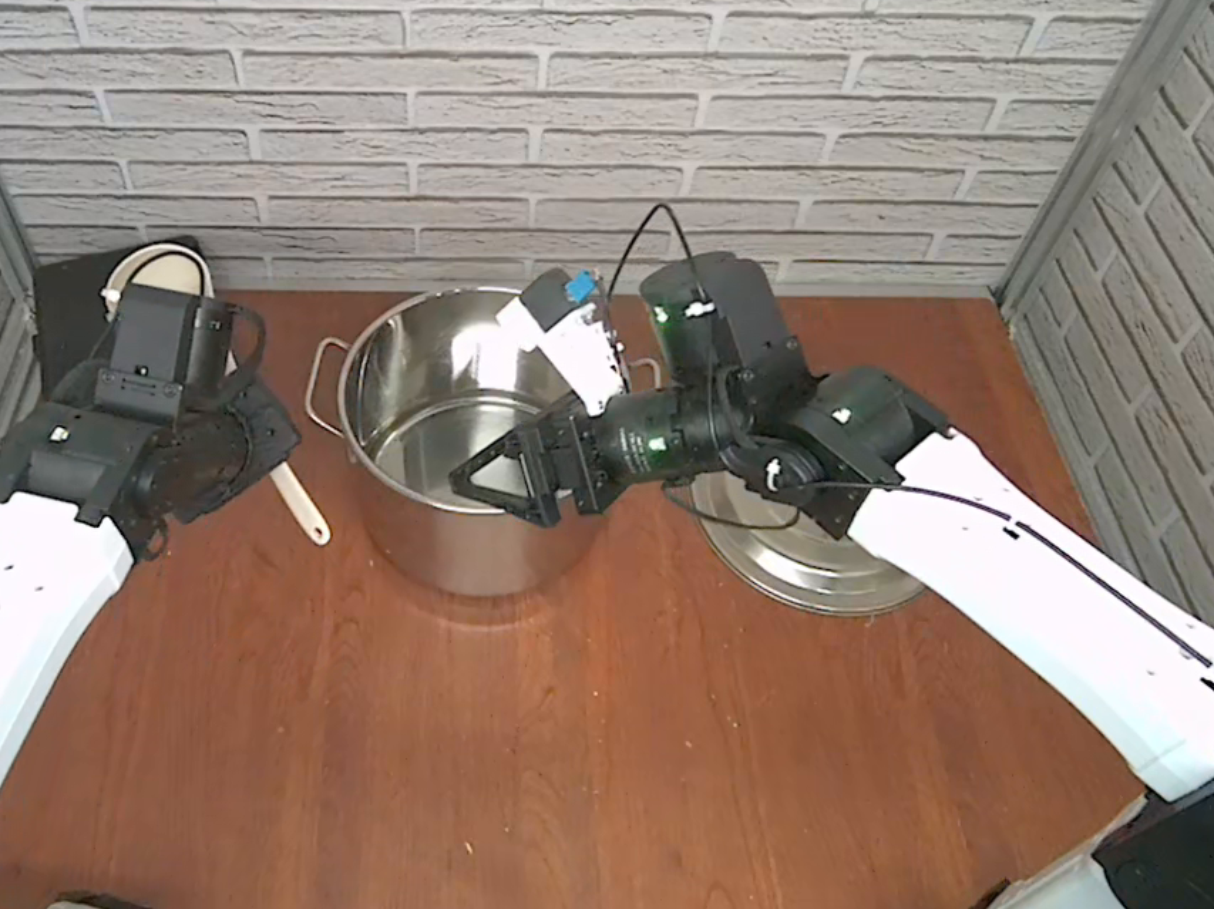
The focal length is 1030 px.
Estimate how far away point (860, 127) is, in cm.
110.4
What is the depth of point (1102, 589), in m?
0.465
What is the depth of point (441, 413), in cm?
110.7
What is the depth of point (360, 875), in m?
0.820
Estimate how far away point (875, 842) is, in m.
0.841
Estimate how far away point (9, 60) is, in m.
1.037
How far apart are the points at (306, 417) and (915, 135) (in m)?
0.721
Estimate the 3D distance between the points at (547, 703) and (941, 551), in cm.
49.2
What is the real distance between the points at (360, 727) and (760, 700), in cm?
35.5
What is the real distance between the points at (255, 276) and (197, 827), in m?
0.649
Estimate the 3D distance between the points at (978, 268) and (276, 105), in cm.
84.7
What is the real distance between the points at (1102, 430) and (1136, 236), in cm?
20.6
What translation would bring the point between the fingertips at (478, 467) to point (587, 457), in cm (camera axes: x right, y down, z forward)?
6.5, -1.2, -8.3
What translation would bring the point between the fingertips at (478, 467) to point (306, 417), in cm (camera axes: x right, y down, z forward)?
-14.9, -2.9, 19.5
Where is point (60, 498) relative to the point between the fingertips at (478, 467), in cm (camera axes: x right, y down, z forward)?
-20.3, -0.1, -20.6
